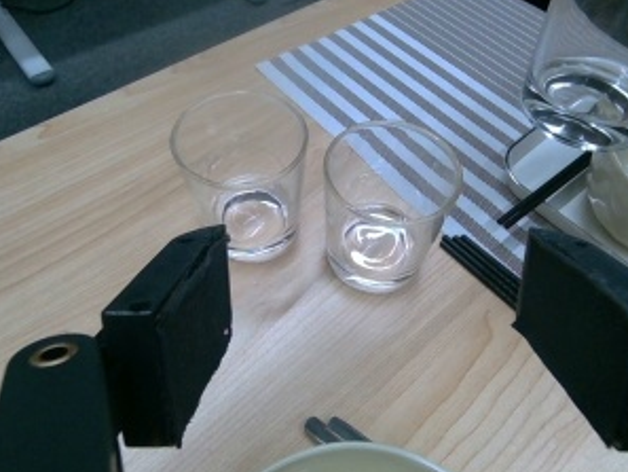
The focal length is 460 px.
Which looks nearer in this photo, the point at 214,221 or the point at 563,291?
the point at 563,291

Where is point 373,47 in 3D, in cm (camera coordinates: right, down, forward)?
(5.7, -18.0, 43.4)

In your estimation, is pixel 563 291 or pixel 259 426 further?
pixel 259 426

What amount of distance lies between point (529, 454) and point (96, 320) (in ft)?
0.847

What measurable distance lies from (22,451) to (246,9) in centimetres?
171.3

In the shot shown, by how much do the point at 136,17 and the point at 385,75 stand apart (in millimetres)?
1408

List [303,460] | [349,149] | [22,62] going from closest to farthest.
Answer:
[303,460]
[349,149]
[22,62]

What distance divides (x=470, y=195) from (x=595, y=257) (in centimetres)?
26.6

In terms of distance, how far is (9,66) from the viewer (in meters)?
1.365

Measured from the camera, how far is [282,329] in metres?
0.279

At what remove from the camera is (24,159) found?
1.138 feet

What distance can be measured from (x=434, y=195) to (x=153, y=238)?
186 millimetres

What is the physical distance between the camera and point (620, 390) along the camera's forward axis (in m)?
0.069

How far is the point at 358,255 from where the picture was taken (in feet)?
0.847

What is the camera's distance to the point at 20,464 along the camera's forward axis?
4.9 cm

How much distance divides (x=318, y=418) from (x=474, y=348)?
0.337ft

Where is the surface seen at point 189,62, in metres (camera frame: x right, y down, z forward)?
(-0.111, -0.156, 0.413)

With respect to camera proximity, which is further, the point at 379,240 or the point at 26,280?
the point at 26,280

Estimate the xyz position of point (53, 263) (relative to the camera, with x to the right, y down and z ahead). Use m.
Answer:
(-0.167, 0.018, 0.300)

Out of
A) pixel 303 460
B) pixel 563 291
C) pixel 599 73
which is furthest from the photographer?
pixel 599 73

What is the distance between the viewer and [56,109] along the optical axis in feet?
4.174

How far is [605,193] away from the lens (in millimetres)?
291

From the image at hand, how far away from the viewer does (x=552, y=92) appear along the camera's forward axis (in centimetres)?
21.2
